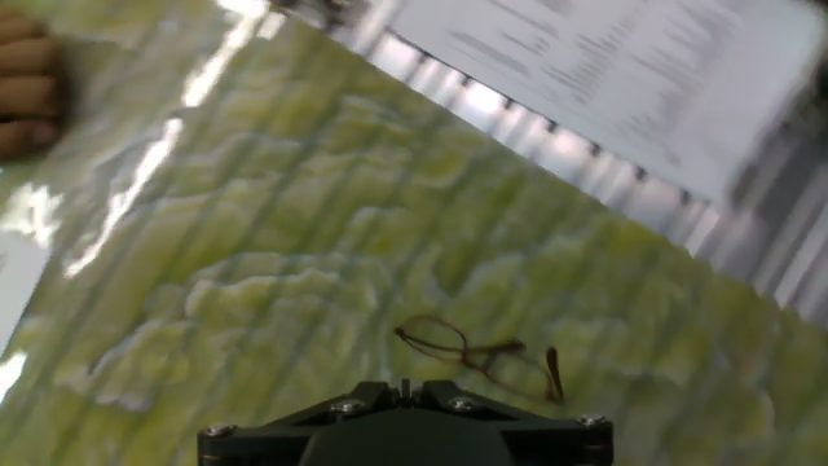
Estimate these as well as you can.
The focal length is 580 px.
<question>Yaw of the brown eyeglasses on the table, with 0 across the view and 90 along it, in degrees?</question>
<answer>14</answer>
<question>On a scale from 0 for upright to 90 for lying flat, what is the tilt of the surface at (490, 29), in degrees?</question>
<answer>88</answer>
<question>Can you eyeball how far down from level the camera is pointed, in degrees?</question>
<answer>86</answer>
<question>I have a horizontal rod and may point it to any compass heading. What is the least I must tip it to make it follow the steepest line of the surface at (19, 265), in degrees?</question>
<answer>1</answer>
